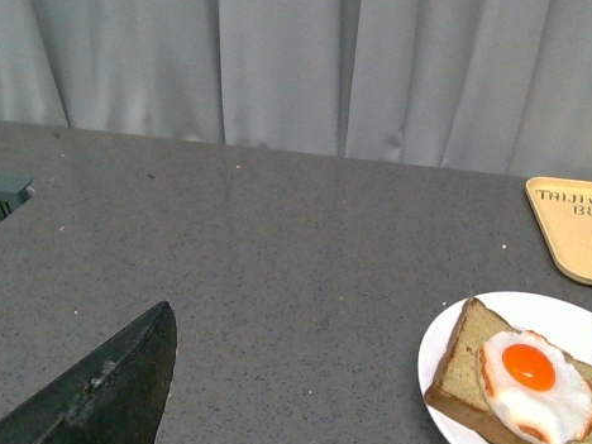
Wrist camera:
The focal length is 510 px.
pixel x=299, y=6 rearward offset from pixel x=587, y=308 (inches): 6.6
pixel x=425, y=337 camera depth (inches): 16.3
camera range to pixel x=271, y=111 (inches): 29.2
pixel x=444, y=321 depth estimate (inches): 16.9
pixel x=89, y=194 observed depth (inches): 25.9
